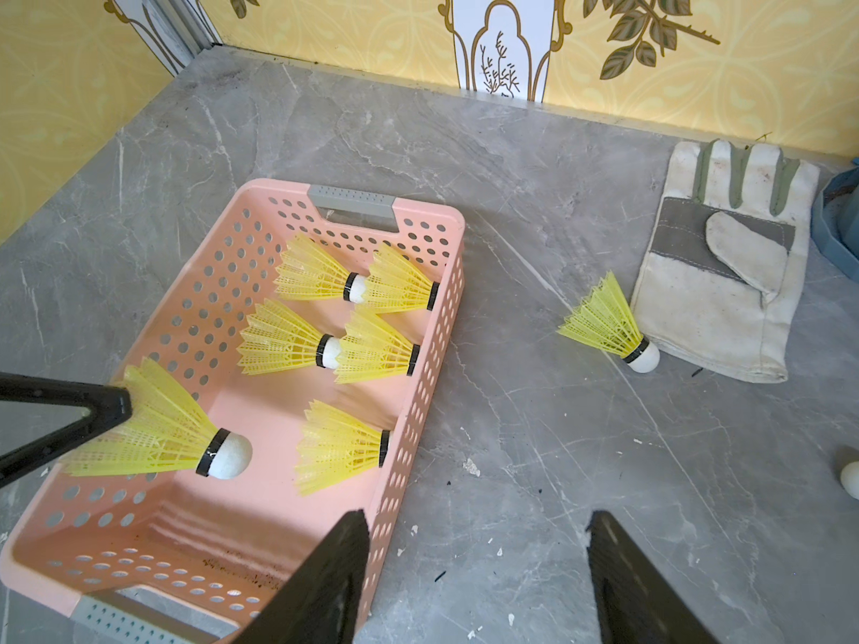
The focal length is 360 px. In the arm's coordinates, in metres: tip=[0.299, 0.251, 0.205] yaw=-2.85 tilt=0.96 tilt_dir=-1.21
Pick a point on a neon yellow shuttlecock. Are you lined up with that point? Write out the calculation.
Neon yellow shuttlecock: at (169, 437)
Spot straight below the gripper: (494, 533)
Gap right in the image ≈ -0.189 m
Gap up in the image ≈ 0.045 m
Image right, in the arm's axes = (cos(yaw), sin(yaw)) = (cos(-2.85), sin(-2.85)) = (-0.958, -0.287)
Image up, in the arm's axes = (-sin(yaw), cos(yaw)) = (0.287, -0.958)
Move = gap right · image right + gap up · image up = -0.189 · (-0.958, -0.287) + 0.045 · (0.287, -0.958) = (0.194, 0.011) m
Goal = tip + move = (0.299, 0.251) + (0.194, 0.011) = (0.493, 0.262) m
Distance to move = √(0.194² + 0.011²) = 0.194 m
Lined up (within 0.02 m)? 0.194 ≥ 0.02, so no
